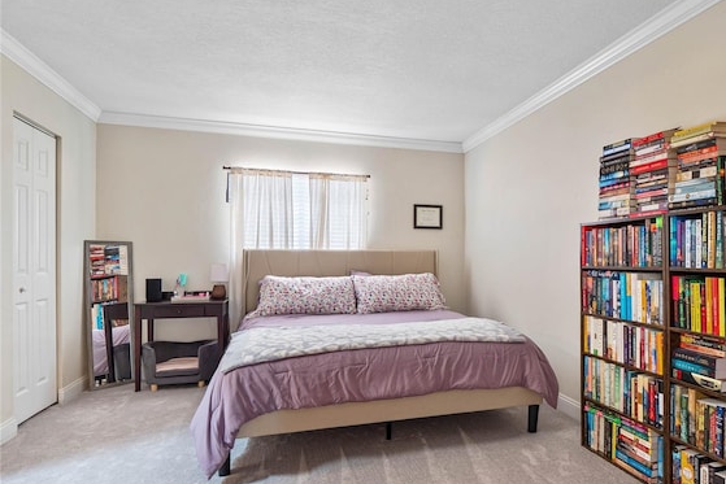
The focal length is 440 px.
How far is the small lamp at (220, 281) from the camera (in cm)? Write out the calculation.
Edge pixels: (219, 263), (219, 300)
Physical span ≈ 36.7 cm
Span in pixels = 300 - 263 = 37 px
Distance from the camera = focal length × physical span / span in pixels = 440 × 36.7 / 37 = 436.4 cm
